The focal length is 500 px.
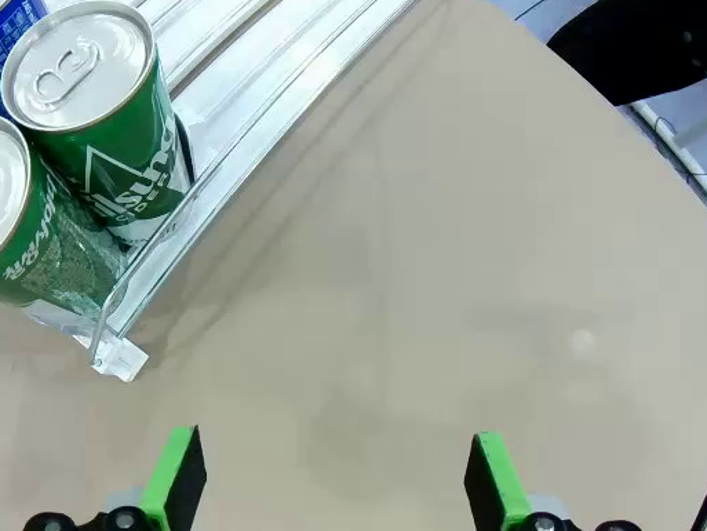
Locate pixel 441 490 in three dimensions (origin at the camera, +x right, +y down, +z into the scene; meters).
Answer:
(0.051, 0.126, 0.257)

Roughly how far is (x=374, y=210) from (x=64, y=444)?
0.219 metres

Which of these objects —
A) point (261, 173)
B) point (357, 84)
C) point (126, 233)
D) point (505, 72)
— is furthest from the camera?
point (505, 72)

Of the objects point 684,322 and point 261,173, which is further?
point 684,322

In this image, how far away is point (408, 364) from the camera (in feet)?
0.884

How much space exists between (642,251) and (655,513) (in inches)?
7.62

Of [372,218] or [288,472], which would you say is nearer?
[288,472]

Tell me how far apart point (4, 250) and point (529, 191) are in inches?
11.57

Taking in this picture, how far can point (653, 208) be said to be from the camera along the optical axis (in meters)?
0.336

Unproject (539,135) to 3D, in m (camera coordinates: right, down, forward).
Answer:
(0.131, -0.092, 0.324)

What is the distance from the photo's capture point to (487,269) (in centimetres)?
29.2

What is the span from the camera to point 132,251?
242 millimetres

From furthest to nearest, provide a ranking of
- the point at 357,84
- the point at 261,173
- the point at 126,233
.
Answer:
the point at 357,84
the point at 261,173
the point at 126,233

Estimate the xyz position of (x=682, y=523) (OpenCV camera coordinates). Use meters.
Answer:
(0.261, 0.192, 0.286)

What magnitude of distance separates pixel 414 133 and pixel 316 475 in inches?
8.27

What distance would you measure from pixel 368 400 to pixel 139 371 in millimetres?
124

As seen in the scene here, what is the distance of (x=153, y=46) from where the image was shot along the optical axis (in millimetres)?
135

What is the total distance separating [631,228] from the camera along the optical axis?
32.6 centimetres

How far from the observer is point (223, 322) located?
0.837 ft

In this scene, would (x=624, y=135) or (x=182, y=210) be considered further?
(x=624, y=135)

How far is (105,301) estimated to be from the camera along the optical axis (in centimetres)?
21.5

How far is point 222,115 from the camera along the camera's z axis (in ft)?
0.904

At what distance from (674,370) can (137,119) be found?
371 mm
